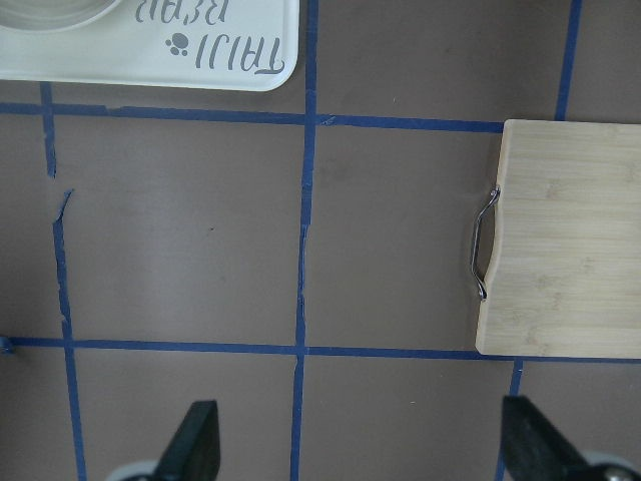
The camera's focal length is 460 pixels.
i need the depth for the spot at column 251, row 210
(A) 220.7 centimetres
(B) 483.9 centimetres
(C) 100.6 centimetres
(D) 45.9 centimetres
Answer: (D) 45.9 centimetres
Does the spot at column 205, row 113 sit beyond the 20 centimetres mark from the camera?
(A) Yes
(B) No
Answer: (A) Yes
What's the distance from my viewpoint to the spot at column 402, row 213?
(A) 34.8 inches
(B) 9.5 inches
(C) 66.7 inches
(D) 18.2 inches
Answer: (D) 18.2 inches
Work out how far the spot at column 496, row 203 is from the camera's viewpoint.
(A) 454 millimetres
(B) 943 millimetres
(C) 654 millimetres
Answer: (A) 454 millimetres
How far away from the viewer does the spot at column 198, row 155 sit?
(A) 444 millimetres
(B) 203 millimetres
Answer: (A) 444 millimetres
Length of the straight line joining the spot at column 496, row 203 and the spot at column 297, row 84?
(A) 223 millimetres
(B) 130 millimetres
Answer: (A) 223 millimetres
